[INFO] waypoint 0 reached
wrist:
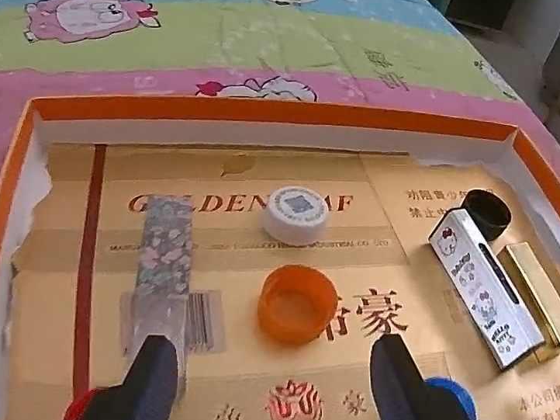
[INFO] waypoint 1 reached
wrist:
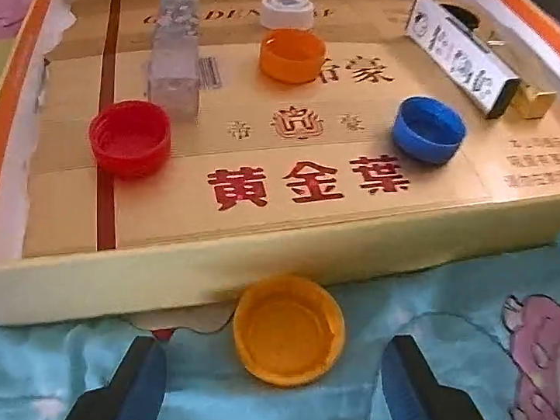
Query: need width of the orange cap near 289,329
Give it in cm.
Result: 3.1
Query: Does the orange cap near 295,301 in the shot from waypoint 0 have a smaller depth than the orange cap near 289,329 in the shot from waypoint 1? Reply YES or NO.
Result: NO.
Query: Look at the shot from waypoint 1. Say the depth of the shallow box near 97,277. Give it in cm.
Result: 11.5
